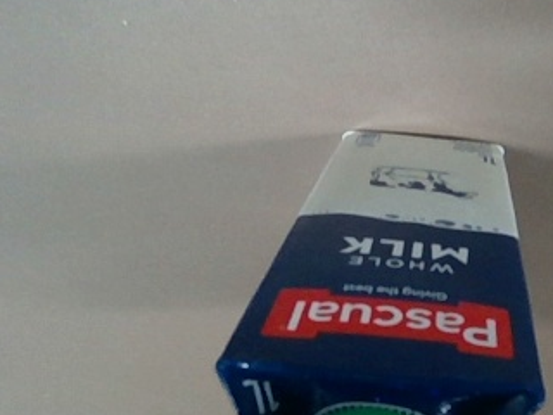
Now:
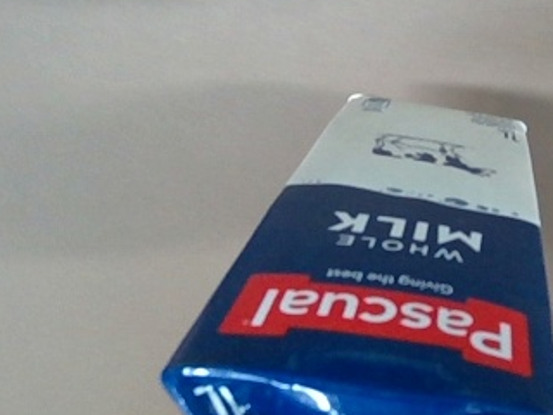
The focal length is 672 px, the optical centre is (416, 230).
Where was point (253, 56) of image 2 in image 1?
[218, 42]
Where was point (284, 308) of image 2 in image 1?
moved
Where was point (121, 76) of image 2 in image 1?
[53, 70]
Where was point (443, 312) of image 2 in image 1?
moved
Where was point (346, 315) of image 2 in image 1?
moved
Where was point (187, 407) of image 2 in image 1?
on the gripper
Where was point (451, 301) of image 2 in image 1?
moved
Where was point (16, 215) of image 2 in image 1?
out of view
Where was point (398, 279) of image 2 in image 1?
moved
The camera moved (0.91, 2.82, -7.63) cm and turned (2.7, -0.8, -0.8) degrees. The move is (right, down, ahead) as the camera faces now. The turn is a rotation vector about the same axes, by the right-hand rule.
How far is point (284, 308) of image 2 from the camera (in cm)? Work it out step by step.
In image 1: it moved, so can't triangulate
Estimated depth ≈ 11.8 cm
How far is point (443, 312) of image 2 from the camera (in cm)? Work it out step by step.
In image 1: it moved, so can't triangulate
Estimated depth ≈ 12.3 cm
